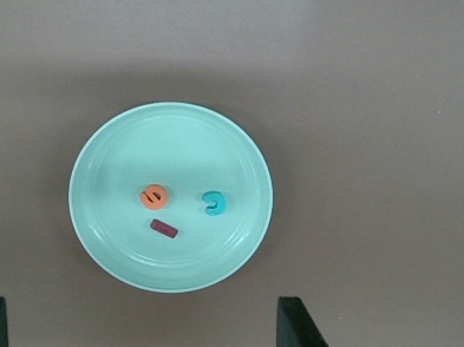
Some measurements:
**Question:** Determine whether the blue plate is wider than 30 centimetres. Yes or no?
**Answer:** No

